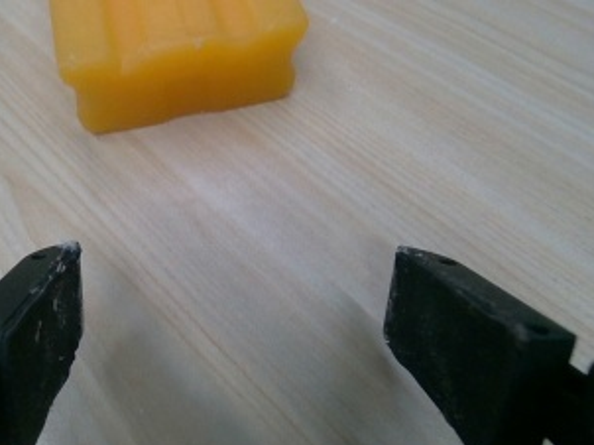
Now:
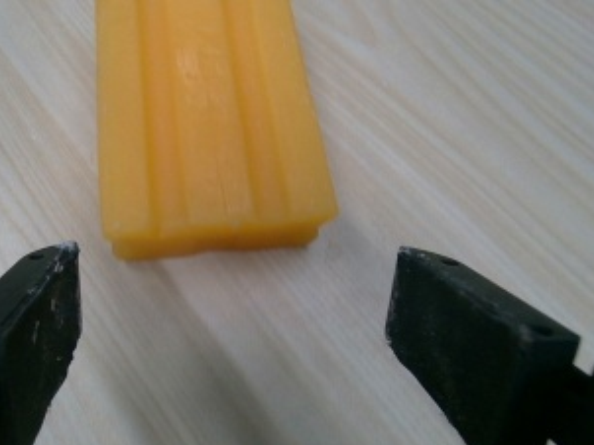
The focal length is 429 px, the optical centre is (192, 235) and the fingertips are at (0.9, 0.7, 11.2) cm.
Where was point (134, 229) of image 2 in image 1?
[92, 59]
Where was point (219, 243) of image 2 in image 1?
[190, 91]
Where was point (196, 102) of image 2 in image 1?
out of view
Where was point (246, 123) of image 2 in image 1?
out of view
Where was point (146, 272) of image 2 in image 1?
[118, 143]
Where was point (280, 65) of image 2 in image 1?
out of view
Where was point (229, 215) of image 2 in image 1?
[189, 29]
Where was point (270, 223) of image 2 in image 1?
[237, 42]
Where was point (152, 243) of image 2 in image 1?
[115, 85]
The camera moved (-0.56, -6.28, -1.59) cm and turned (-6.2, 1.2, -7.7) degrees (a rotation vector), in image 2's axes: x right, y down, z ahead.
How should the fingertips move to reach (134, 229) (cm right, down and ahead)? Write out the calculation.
Match in image 1: (92, 59)
Lens distortion: small
With the camera's turn undone = (92, 59) rotated by (6.2, -1.2, 7.7) degrees = (106, -12)
Disparity in y = -12 − 229 = -241 px
Pixels from centre = -12 − 235 = -247 px
Depth = (focal length × move down − pixels from centre × move ahead) ÷ disparity = (429 × (-6.28) − (-247) × (-1.59)) ÷ (-241) = (-2694.12 − 392.73) ÷ (-241) = -3086.85 ÷ (-241) = 12.8 cm
Right of the camera = (x − centre x) × depth ÷ focal length = (134 − 192) × 12.8 ÷ 429 = -1.7 cm
Down from the camera = (y − centre y) × depth ÷ focal length = (229 − 235) × 12.8 ÷ 429 = -0.2 cm
From the fingertips = (right, down, depth) − fingertips = (-1.7, -0.2, 12.8) − (0.9, 0.7, 11.2) = (-2.6, -0.9, 1.6) cm
If I closed now, would that point be between the fingertips? no
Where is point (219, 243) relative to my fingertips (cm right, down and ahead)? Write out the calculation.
Match in image 1: (190, 91)
Lens distortion: small
With the camera's turn undone = (190, 91) rotated by (6.2, -1.2, 7.7) degrees = (204, 38)
Disparity in y = 38 − 243 = -205 px
Pixels from centre = 38 − 235 = -197 px
Depth = (focal length × move down − pixels from centre × move ahead) ÷ disparity = (429 × (-6.28) − (-197) × (-1.59)) ÷ (-205) = (-2694.12 − 313.23) ÷ (-205) = -3007.35 ÷ (-205) = 14.7 cm
Right of the camera = (x − centre x) × depth ÷ focal length = (219 − 192) × 14.7 ÷ 429 = 0.9 cm
Down from the camera = (y − centre y) × depth ÷ focal length = (243 − 235) × 14.7 ÷ 429 = 0.3 cm
From the fingertips = (right, down, depth) − fingertips = (0.9, 0.3, 14.7) − (0.9, 0.7, 11.2) = (0.0, -0.4, 3.5) cm
If I closed now, would that point be between the fingertips? no
